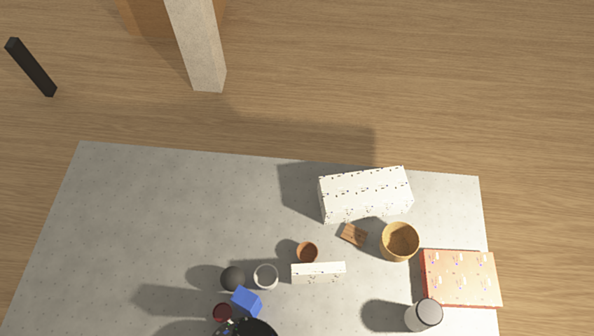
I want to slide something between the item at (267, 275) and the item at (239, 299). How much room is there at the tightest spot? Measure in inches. 1.3
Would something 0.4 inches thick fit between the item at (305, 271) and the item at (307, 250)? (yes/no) Yes.
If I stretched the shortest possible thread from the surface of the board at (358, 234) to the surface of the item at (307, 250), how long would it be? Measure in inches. 3.2
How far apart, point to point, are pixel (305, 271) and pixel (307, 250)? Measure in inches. 5.1
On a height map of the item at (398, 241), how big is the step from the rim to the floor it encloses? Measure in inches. 3.0
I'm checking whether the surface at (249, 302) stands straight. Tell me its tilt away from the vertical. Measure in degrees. 89
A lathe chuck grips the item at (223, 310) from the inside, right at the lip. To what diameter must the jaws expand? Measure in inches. 1.9
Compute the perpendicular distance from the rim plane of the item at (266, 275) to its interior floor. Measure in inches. 1.7
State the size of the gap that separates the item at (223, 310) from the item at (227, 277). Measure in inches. 1.2
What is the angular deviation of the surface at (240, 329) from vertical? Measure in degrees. 39
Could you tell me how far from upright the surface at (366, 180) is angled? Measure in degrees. 90
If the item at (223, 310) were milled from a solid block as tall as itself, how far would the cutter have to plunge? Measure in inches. 0.4
